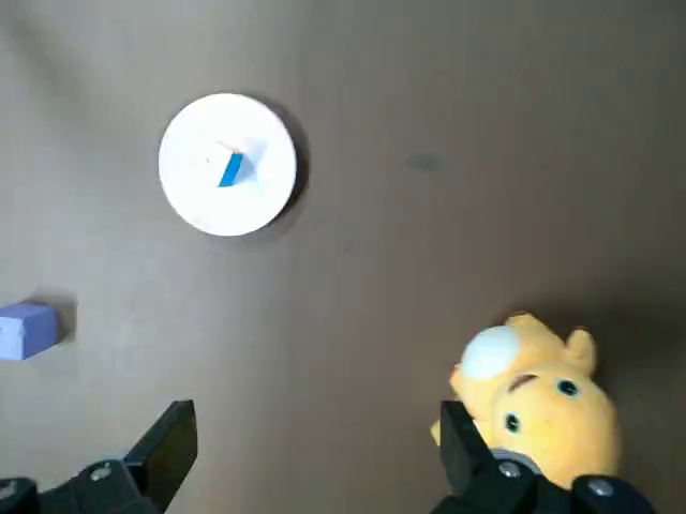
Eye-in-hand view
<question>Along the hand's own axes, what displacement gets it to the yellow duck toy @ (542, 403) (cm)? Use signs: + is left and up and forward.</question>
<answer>-18.8, -10.2, 21.0</answer>
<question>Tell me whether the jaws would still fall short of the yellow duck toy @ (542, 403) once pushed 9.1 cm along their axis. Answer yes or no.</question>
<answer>Yes.</answer>
